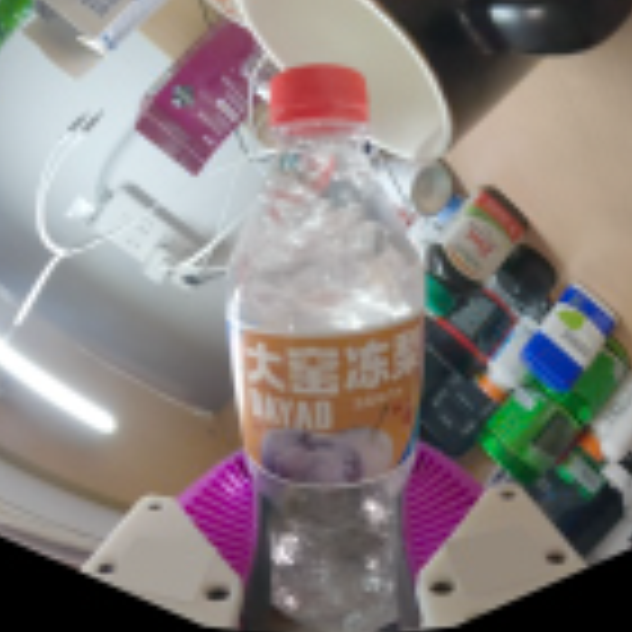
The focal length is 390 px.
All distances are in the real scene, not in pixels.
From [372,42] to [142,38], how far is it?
518 millimetres

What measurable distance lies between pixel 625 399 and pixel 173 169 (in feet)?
2.240

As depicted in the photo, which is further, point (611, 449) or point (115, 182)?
point (115, 182)

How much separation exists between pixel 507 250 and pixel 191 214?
1.592ft

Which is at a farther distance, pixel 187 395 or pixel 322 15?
pixel 187 395

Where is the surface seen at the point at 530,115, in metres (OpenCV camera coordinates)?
(0.126, -0.116, 0.185)

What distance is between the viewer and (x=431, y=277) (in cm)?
31.3

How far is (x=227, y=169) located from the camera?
0.591m

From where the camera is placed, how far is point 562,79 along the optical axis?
13.9 centimetres

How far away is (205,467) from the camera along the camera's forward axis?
0.525m

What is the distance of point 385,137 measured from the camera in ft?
0.451

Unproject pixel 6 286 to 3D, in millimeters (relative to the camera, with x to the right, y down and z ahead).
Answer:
(-527, -35, 511)

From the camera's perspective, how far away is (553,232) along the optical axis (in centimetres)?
28.0

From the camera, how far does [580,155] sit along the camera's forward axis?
177 mm

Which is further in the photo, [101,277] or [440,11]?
[101,277]

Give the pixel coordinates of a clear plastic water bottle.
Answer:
(322, 322)

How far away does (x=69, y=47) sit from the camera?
243mm

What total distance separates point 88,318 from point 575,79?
719 millimetres

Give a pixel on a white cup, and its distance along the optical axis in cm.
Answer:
[313, 29], 12.3 cm
